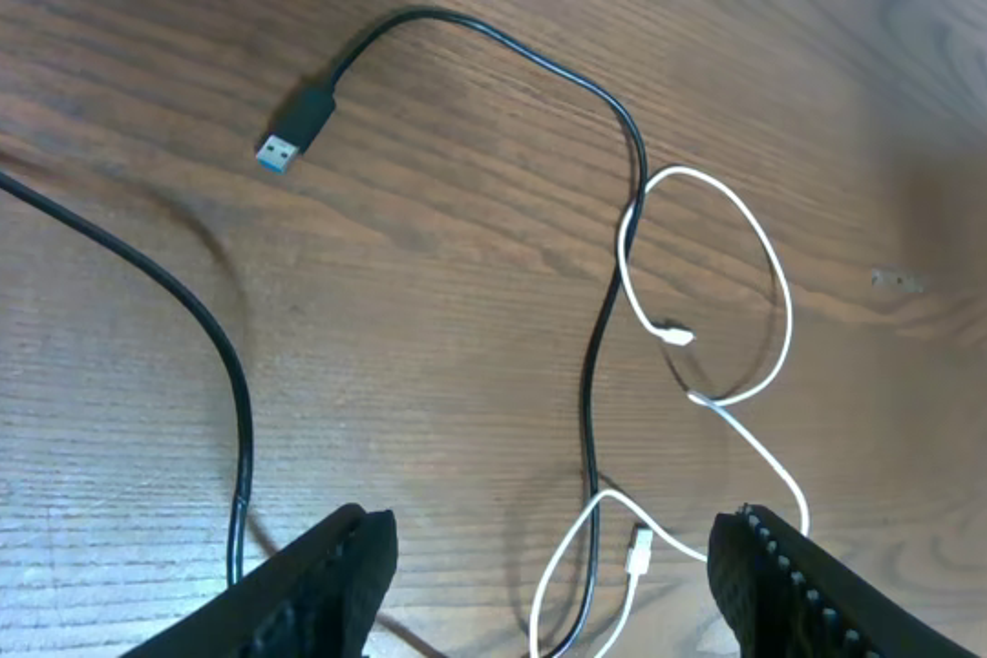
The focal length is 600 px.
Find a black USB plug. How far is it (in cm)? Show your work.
Position in the image: (304, 116)
Opposite edges: (268, 168), (322, 88)
Size in the image = sqrt((322 - 268)^2 + (168 - 88)^2) = 97 px
Real size ≈ 4.3 cm
Distance = focal length * real size / size in the image = 600 * 4.3 / 97 = 26.6 cm
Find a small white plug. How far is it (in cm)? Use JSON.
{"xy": [642, 545], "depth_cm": 35.9}
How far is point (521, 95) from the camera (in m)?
0.308
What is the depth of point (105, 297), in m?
0.219
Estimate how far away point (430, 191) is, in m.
0.284
